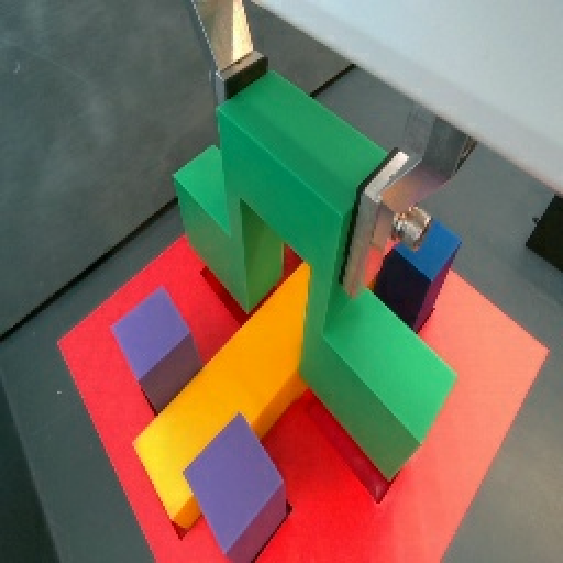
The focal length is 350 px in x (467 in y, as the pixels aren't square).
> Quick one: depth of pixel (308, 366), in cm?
~18.4 cm
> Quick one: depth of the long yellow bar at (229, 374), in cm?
~18.8 cm
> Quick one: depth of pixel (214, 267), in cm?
~22.3 cm
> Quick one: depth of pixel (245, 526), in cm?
~12.9 cm
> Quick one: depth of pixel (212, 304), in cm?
~24.2 cm
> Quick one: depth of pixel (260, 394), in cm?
~18.2 cm
